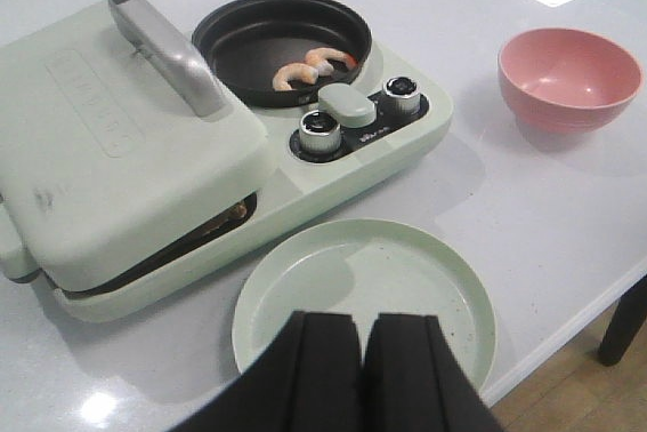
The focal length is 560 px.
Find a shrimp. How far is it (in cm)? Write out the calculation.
Pixel: (294, 71)
Endpoints: (271, 81), (315, 70)
Size in pixels = √((315 − 271)² + (81 − 70)²) = 45 px
Real size ≈ 4.2 cm
Distance = focal length × real size ÷ size in pixels = 560 × 4.2 ÷ 45 = 52.3 cm
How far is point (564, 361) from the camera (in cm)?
124.3
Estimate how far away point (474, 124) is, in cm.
56.9
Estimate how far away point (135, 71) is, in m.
0.418
